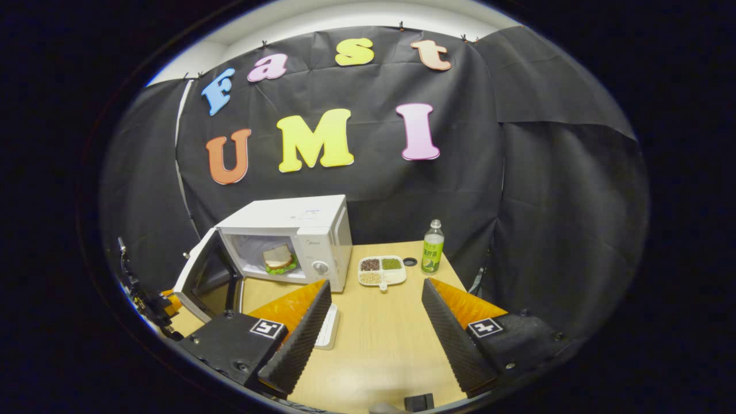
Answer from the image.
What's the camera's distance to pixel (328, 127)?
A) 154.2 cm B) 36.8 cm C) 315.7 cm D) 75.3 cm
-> D
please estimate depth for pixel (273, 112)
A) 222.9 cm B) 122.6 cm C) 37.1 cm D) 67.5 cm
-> D
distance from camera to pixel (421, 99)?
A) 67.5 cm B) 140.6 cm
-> A
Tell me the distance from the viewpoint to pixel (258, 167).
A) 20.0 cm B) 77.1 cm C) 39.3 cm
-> B
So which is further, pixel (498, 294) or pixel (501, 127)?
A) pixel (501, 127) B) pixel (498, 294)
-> B
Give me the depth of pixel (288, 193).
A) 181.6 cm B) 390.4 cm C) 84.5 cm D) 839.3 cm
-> C
